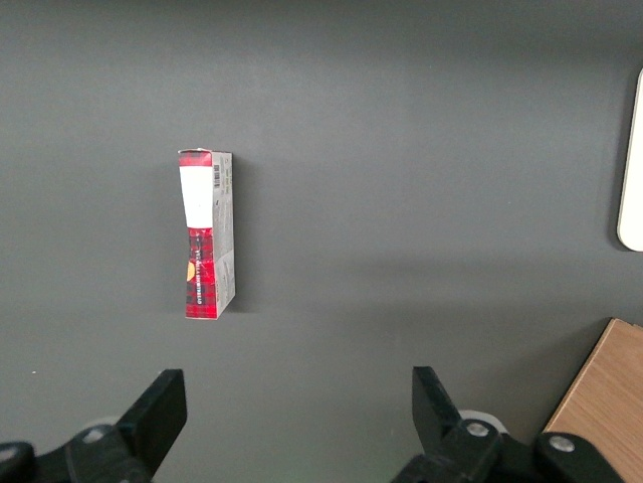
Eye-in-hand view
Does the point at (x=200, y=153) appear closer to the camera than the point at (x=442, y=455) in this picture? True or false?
false
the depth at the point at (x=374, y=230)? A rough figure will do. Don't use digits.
fifty-six centimetres
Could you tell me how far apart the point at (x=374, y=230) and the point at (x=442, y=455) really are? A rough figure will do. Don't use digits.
forty-eight centimetres
